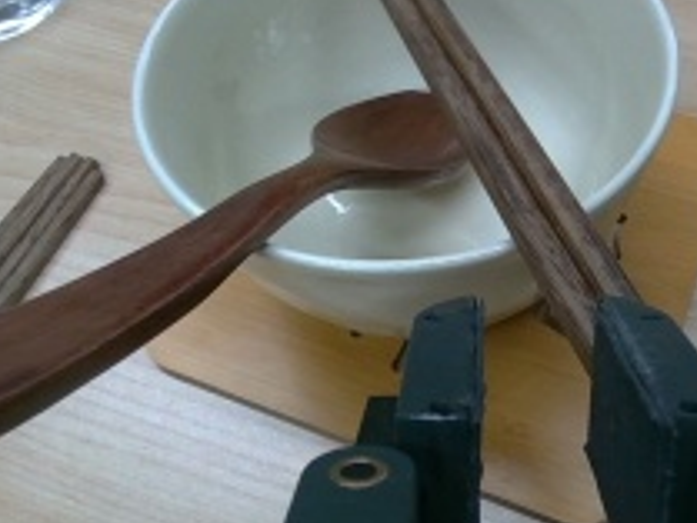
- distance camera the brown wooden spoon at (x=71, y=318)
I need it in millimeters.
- The brown wooden spoon at (x=71, y=318) sits about 103 millimeters away.
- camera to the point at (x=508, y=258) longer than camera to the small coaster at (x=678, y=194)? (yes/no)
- No.
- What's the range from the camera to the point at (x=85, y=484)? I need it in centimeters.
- Estimated at 19.7 centimeters.
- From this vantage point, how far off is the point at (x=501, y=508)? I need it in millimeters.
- Roughly 170 millimeters from the viewpoint.
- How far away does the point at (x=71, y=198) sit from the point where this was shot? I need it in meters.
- Somewhere near 0.250 meters.
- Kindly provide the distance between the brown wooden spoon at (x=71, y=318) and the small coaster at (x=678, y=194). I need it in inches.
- They're about 6.9 inches apart.
